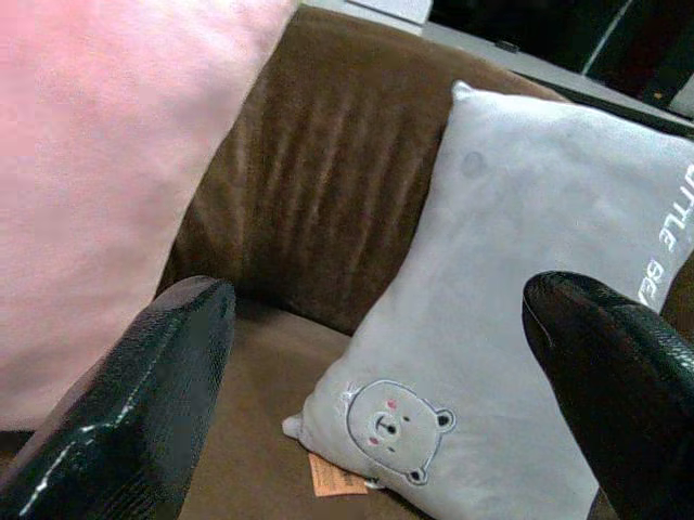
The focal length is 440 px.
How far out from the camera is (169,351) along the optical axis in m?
0.067

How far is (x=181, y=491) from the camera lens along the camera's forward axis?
75 millimetres

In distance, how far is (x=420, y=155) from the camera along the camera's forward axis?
0.536m

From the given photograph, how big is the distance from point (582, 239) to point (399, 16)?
83.5 cm

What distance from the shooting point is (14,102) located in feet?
0.738

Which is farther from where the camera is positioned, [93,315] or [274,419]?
[274,419]

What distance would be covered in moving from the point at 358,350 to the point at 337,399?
0.158ft

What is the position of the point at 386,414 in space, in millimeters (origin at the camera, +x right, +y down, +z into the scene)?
(32, 136, 373)

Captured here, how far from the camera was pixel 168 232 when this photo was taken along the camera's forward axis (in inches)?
12.58

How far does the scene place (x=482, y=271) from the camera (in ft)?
1.237

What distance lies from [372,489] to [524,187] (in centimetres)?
30.6

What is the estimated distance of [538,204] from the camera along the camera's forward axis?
14.68 inches

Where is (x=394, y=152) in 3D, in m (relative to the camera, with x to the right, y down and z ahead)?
(0.056, -0.125, 0.539)

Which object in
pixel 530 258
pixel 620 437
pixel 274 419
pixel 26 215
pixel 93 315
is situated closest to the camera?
pixel 620 437

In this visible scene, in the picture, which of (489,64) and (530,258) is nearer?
(530,258)

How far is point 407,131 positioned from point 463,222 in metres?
0.187

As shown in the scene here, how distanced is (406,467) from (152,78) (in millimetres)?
341

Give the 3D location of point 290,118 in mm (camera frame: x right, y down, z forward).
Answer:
(-72, -167, 539)

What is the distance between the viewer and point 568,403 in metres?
0.086

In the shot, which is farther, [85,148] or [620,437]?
[85,148]

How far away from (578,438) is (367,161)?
0.483 m

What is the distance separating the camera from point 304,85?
1.772 ft

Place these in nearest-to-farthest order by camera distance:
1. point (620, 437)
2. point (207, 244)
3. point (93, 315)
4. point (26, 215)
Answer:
point (620, 437)
point (26, 215)
point (93, 315)
point (207, 244)
